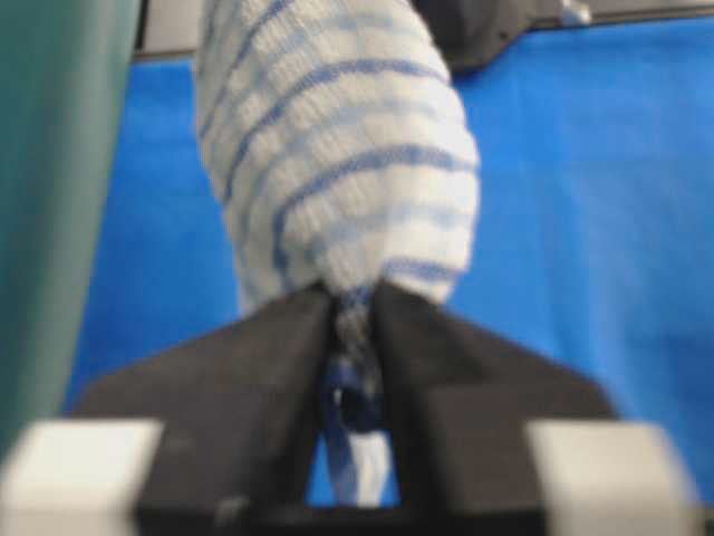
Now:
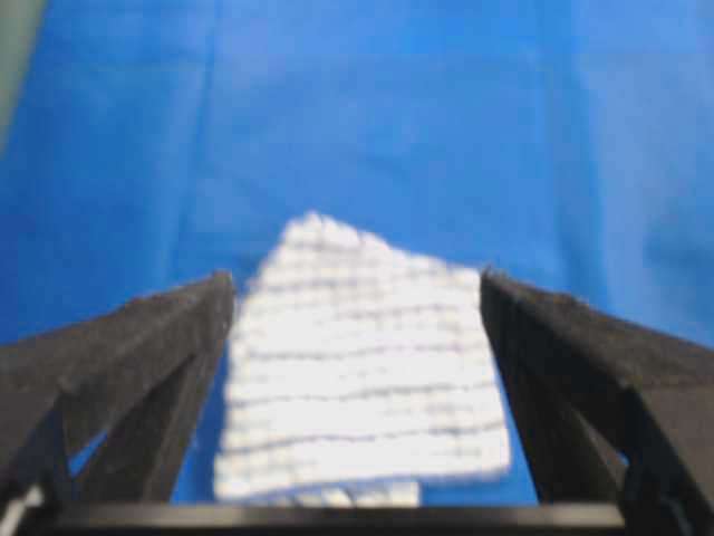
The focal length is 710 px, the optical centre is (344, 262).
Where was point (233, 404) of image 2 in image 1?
hidden
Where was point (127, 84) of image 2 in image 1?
[191, 221]
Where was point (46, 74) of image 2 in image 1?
[123, 215]
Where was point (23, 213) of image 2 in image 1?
[115, 337]
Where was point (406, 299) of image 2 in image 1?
hidden
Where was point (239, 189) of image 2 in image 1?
hidden
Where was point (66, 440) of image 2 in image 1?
on the gripper
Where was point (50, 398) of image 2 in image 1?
on the gripper
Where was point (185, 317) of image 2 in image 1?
on the gripper
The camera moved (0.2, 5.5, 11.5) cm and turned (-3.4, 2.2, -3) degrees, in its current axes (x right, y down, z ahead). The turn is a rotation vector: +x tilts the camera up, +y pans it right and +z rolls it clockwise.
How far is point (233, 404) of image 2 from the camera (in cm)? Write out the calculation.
In image 1: hidden, so can't triangulate
Depth by eye ≈ 43.1 cm
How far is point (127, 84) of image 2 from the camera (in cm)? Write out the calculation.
In image 1: (191, 221)
Lens distortion: small
Corrected for the turn = (191, 221) rotated by (3.4, -2.2, 3) degrees = (165, 169)
Parallax in y = 169 − 84 = 85 px
Pixels from centre = 169 − 262 = -93 px
Depth = (focal length × move down − pixels from centre × move ahead) ÷ parallax = (710 × 5.5 − (-93) × 11.5) ÷ 85 = (3905 − (-1069.5)) ÷ 85 = 4974.5 ÷ 85 = 58.5 cm
